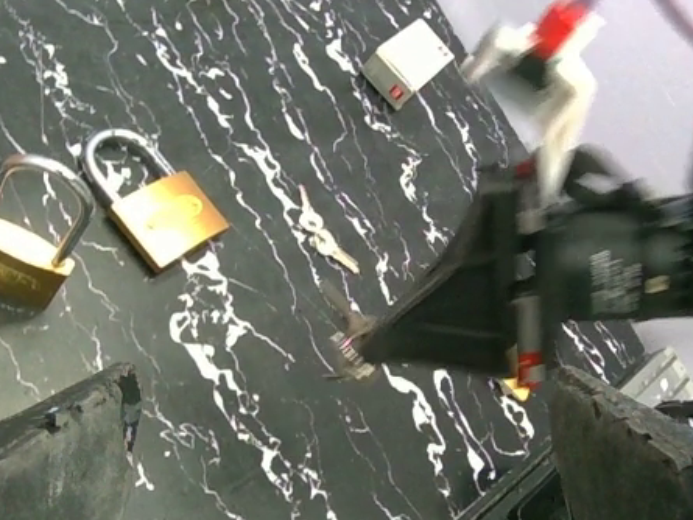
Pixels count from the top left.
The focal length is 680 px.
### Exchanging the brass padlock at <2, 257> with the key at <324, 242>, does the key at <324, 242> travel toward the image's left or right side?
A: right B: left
B

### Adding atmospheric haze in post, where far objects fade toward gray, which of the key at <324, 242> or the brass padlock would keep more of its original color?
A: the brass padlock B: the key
A

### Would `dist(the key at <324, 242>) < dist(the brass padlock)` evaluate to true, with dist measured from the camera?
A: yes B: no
B

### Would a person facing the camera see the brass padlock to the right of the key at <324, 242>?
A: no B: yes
B

